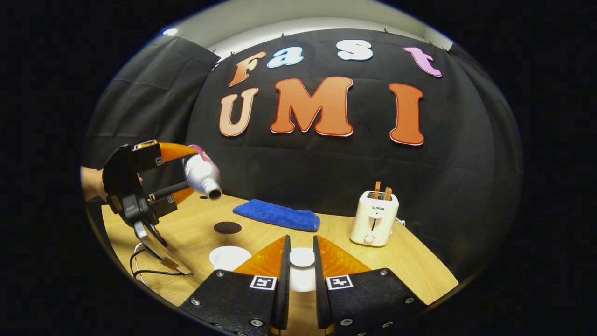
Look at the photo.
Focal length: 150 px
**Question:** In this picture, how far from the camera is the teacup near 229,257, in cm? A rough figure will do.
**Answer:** 21 centimetres

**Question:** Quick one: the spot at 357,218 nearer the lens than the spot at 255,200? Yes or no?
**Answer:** Yes

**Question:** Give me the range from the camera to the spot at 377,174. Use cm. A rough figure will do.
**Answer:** 52 centimetres

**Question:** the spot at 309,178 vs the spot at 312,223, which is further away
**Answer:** The spot at 309,178

